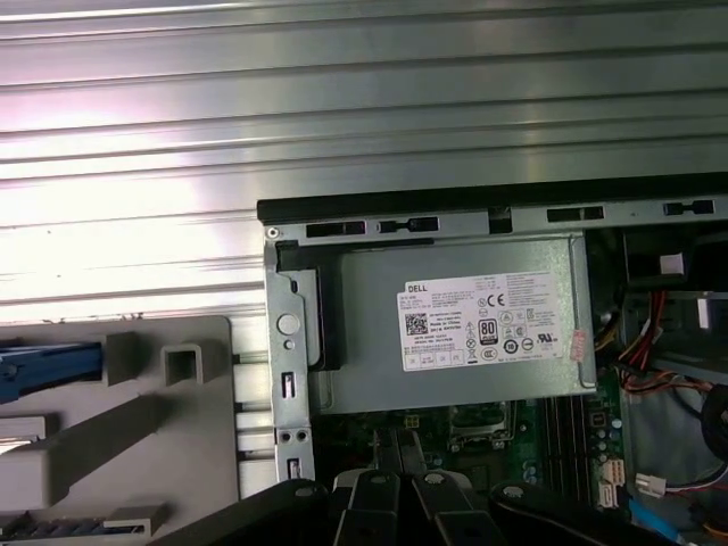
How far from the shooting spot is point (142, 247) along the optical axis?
37.2cm

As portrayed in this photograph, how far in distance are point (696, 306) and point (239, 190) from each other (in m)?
0.389

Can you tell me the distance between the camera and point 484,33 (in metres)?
0.384

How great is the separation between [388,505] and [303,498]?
0.063 feet

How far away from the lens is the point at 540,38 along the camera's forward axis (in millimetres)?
385

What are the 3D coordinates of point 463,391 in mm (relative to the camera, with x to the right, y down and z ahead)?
(48, 54, 215)

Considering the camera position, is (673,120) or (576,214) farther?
(673,120)

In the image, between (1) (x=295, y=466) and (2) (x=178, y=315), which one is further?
(2) (x=178, y=315)

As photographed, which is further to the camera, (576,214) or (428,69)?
(428,69)

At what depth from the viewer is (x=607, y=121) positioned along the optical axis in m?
0.383

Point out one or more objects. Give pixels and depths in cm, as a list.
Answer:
- disk (44, 366): 26.7 cm
- grey plastic holder (126, 437): 31.5 cm

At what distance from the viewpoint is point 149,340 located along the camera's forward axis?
364 millimetres

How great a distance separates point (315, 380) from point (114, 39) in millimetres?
356

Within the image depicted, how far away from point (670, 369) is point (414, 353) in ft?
0.713

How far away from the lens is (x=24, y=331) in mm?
364

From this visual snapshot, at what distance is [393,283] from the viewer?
21.6cm

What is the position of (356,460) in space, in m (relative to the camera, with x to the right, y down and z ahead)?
(-0.006, 0.141, 0.350)

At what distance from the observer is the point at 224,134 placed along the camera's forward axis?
377mm
